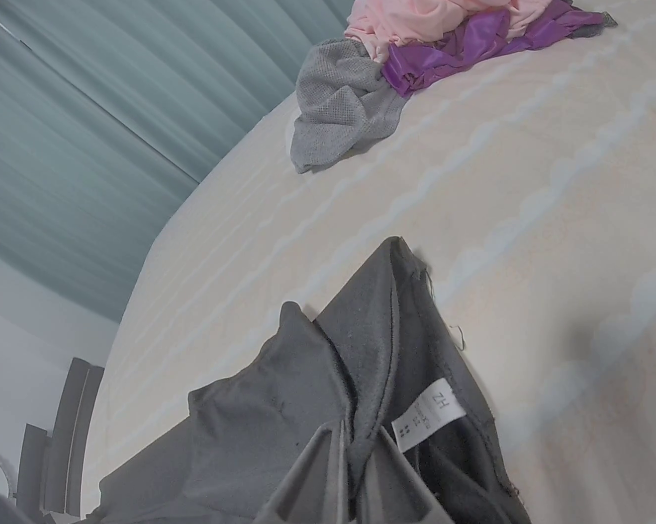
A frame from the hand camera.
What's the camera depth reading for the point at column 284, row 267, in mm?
238 mm
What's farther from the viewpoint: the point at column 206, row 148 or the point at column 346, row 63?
the point at column 206, row 148
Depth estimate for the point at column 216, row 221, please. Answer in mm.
500 mm
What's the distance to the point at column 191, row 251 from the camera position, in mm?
523 mm
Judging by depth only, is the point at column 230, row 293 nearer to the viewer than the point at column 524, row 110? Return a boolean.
false
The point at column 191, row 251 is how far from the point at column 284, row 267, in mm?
382 mm
